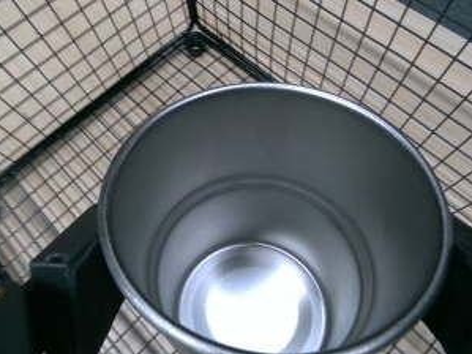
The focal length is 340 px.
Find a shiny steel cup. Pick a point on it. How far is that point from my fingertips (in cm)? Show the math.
Where the fingertips would meet: pixel (253, 209), depth ≈ 11.2 cm
Shiny steel cup: pixel (275, 222), depth ≈ 13.0 cm
Forward = object depth - fingertip depth = 13.0 - 11.2 = 1.8 cm
Right of the fingertips ≈ 1.0 cm
Down from the fingertips ≈ 0.6 cm
Total distance = √(forward² + right² + down²) = √(1.8² + 1.0² + 0.6²) = 2.1 cm
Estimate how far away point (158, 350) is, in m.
0.18
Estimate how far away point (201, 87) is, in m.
0.24
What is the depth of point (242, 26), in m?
0.23
